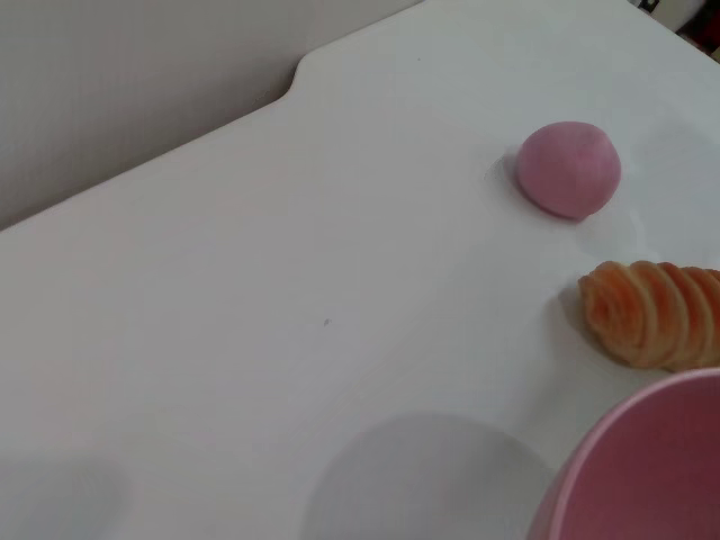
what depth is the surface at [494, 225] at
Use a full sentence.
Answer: In camera coordinates, the surface at [494, 225] has a depth of 43.4 cm.
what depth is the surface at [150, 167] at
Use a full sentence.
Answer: In camera coordinates, the surface at [150, 167] has a depth of 38.0 cm.
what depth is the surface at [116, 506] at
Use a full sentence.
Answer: In camera coordinates, the surface at [116, 506] has a depth of 26.9 cm.
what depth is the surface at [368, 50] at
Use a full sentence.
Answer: In camera coordinates, the surface at [368, 50] has a depth of 51.0 cm.
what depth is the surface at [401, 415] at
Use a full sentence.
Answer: In camera coordinates, the surface at [401, 415] has a depth of 33.1 cm.
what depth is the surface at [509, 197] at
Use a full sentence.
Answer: In camera coordinates, the surface at [509, 197] has a depth of 45.4 cm.
